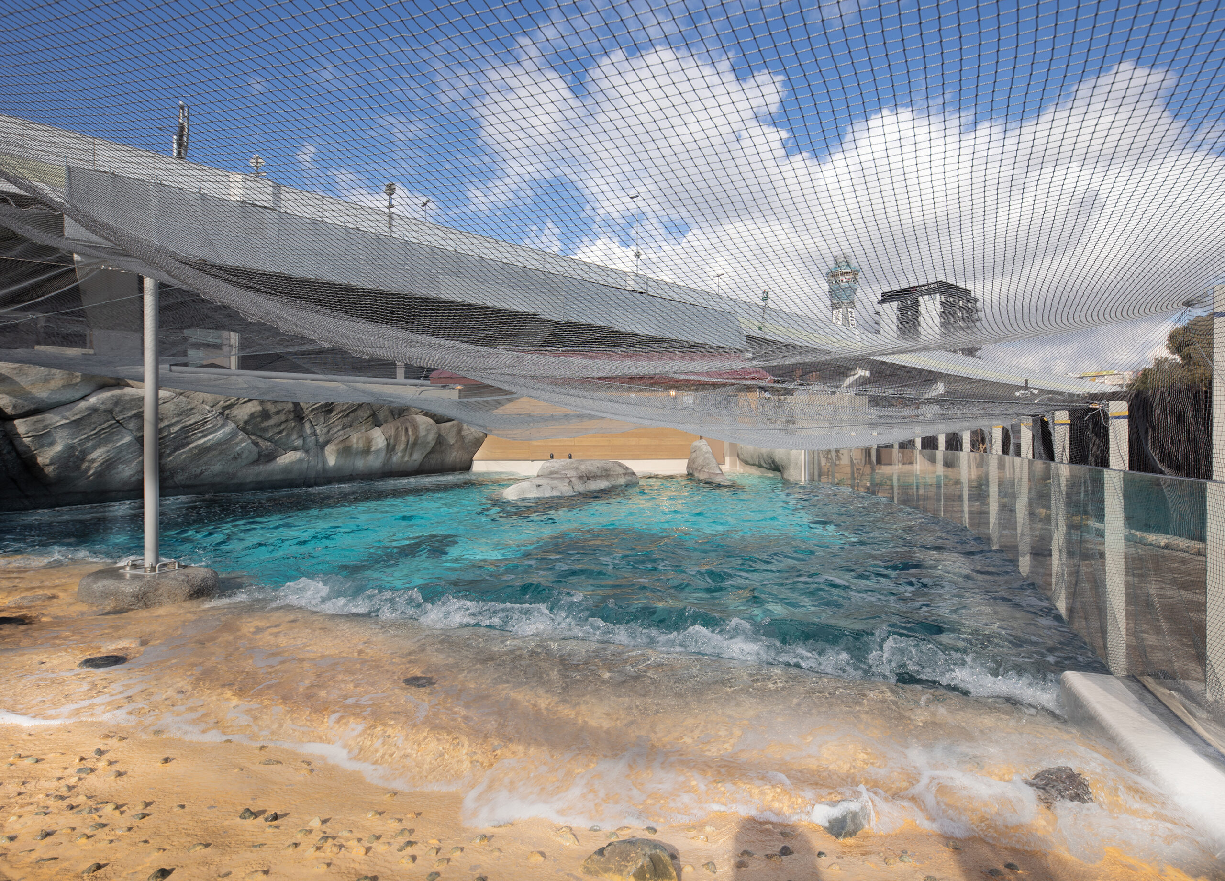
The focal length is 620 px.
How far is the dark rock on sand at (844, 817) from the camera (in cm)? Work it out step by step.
Endpoints: (811, 820), (870, 813)
True span ≈ 16.4 cm
Span in pixels = √((870 - 811)² + (820 - 813)²) = 59 px
Distance from the camera = focal length × true span / span in pixels = 620 × 16.4 / 59 = 172.3 cm
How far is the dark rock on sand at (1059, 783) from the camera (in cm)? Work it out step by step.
Endpoints: (1025, 782), (1085, 779)
True span ≈ 18.2 cm
Span in pixels = √((1085 - 1025)² + (782 - 779)²) = 60 px
Distance from the camera = focal length × true span / span in pixels = 620 × 18.2 / 60 = 188.1 cm
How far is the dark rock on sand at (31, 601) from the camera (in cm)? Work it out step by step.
Endpoints: (5, 607), (56, 595)
True span ≈ 31.7 cm
Span in pixels = √((56 - 5)² + (607 - 595)²) = 52 px
Distance from the camera = focal length × true span / span in pixels = 620 × 31.7 / 52 = 378.0 cm
